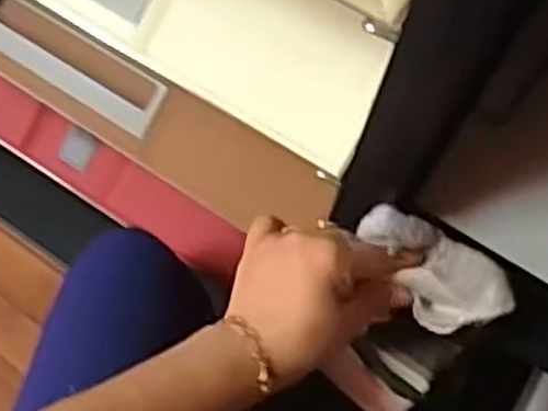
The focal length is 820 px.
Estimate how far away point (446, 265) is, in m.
0.491
